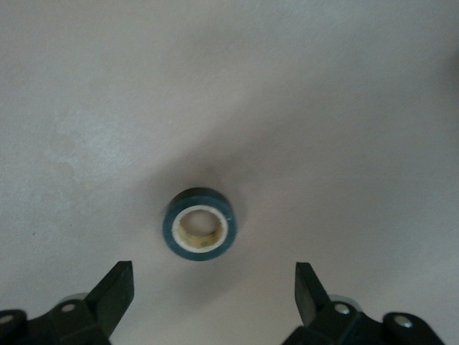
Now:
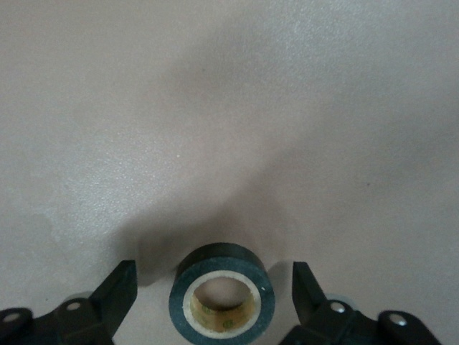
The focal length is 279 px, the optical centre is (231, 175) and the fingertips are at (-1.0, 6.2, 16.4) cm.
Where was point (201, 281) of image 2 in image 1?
[185, 212]
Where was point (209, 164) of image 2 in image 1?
[193, 129]
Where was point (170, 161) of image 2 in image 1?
[164, 125]
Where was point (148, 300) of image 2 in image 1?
[146, 226]
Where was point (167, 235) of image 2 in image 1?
[161, 180]
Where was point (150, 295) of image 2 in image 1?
[148, 222]
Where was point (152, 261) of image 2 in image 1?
[150, 199]
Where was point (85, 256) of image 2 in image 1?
[99, 194]
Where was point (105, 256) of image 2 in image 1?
[114, 194]
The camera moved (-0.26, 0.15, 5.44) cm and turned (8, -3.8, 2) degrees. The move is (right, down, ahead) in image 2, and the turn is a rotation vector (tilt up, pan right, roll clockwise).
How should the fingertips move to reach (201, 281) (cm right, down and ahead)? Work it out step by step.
In image 1: (185, 212)
Lens distortion: small
With the camera's turn undone = (185, 212) rotated by (-8, 3.8, -2) degrees = (205, 253)
Shift in y = 253 − 281 = -28 px
Pixels from centre = 253 − 175 = 78 px
Depth = (focal length × move down − pixels from centre × move ahead) / shift = (279 × 0.15 − 78 × 5.44) / (-28) = (41.85 − 424.32) / (-28) = -382.47 / (-28) = 13.7 cm
Right of the camera = (x − centre x) × depth / focal length = (201 − 231) × 13.7 / 279 = -1.5 cm
Down from the camera = (y − centre y) × depth / focal length = (281 − 175) × 13.7 / 279 = 5.2 cm
From the fingertips = (right, down, depth) − fingertips = (-1.5, 5.2, 13.7) − (-1.0, 6.2, 16.4) = (-0.5, -1.0, -2.7) cm
Between the fingers? maybe
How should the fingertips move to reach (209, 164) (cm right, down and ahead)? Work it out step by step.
In image 1: (193, 129)
Lens distortion: small
With the camera's turn undone = (193, 129) rotated by (-8, 3.8, -2) degrees = (211, 170)
Shift in y = 170 − 164 = 6 px, too small to triangulate
Depth ≈ 14.6 cm
Right of the camera = (x − centre x) × depth / focal length = (209 − 231) × 14.6 / 279 = -1.2 cm
Down from the camera = (y − centre y) × depth / focal length = (164 − 175) × 14.6 / 279 = -0.6 cm
From the fingertips = (right, down, depth) − fingertips = (-1.2, -0.6, 14.6) − (-1.0, 6.2, 16.4) = (-0.2, -6.8, -1.8) cm
Between the fingers? no
